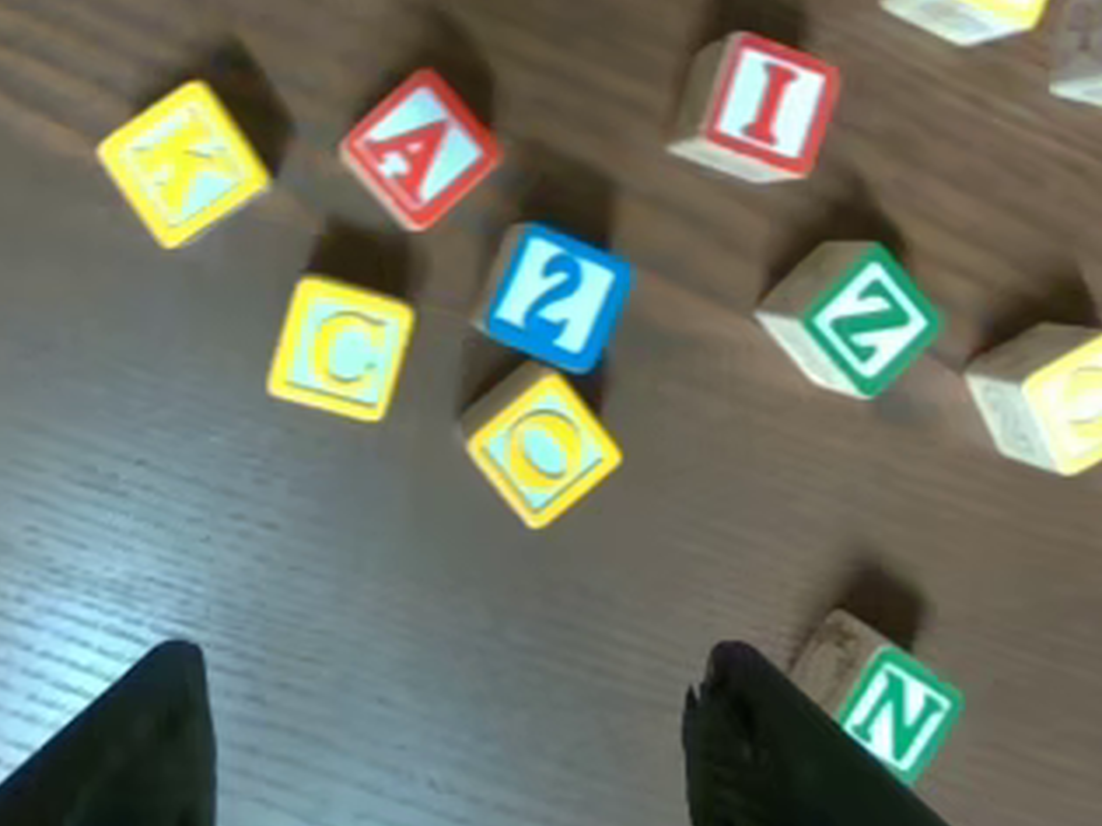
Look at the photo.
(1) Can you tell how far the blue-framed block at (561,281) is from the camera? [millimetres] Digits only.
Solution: 284
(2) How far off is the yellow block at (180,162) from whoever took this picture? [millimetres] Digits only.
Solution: 272
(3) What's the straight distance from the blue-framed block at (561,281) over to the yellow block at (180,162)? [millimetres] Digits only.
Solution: 97
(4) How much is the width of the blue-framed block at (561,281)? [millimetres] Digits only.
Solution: 34
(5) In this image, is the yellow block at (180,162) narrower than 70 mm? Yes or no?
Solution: Yes.
